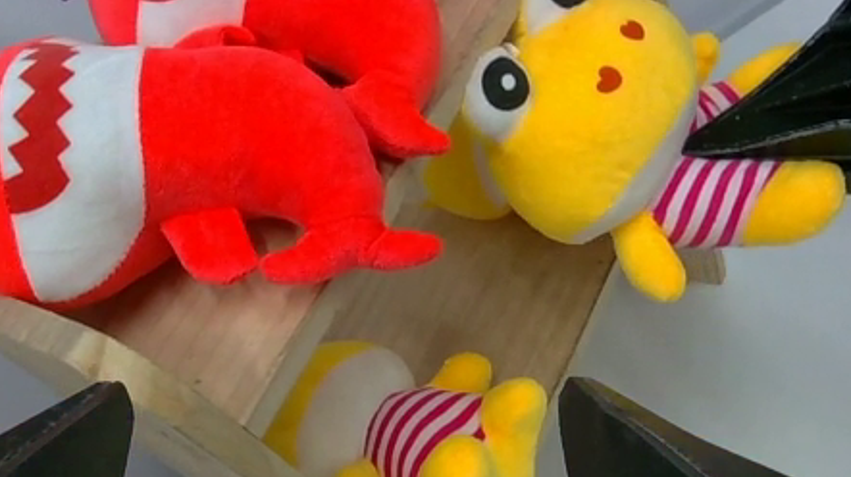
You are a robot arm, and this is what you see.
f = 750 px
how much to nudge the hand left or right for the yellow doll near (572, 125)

10.2 centimeters right

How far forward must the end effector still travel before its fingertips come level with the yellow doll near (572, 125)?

19.4 centimeters

